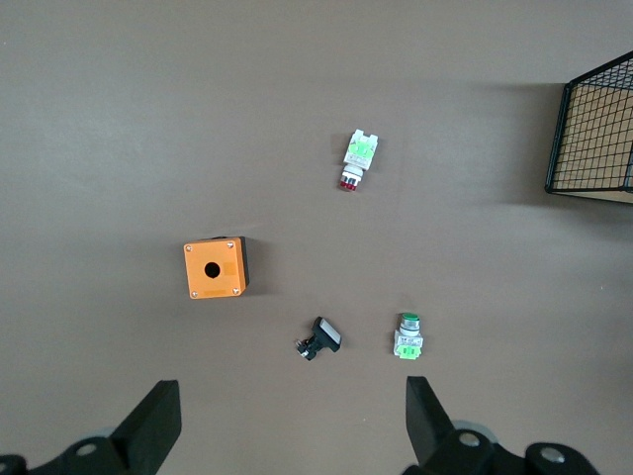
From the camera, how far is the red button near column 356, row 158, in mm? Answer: 535
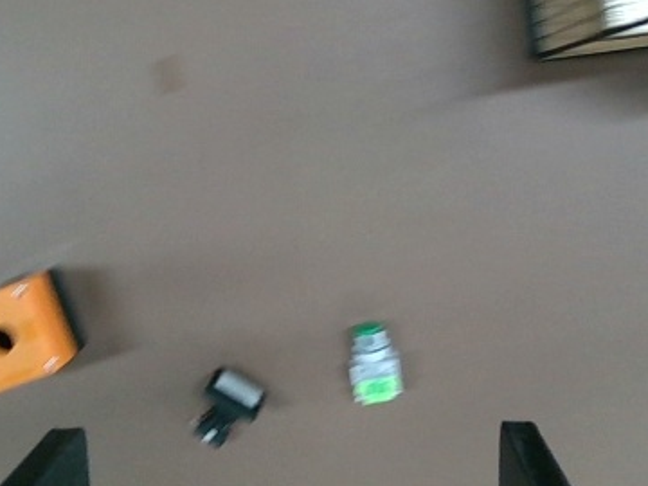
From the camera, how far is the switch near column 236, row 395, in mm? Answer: 609
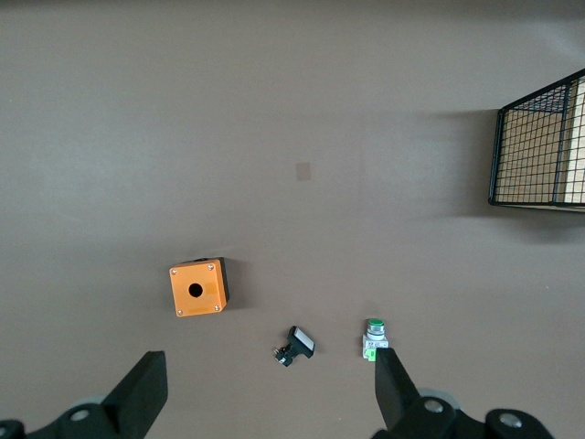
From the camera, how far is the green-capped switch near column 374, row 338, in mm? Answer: 576
